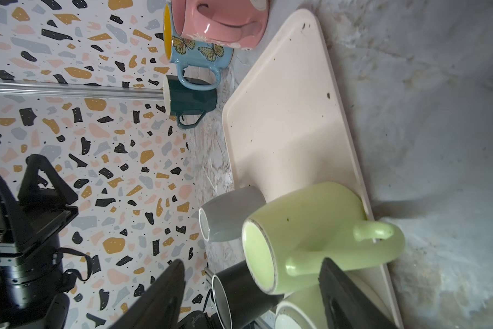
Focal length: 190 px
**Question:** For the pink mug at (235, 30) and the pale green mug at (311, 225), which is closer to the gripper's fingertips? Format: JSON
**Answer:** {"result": "pale green mug"}

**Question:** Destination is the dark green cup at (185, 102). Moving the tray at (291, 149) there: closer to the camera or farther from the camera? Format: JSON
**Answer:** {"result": "farther"}

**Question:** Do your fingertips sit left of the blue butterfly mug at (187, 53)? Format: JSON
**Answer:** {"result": false}

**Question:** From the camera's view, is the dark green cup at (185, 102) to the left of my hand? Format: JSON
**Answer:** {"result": true}

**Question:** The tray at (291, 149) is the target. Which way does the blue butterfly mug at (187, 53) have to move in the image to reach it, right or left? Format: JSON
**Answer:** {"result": "right"}

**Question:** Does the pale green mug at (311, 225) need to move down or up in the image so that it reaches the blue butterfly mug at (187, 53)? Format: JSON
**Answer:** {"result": "up"}

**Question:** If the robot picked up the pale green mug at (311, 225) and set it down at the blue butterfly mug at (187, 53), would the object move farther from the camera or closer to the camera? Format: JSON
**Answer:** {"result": "farther"}

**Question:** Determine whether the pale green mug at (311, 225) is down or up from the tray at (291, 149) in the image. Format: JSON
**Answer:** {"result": "down"}

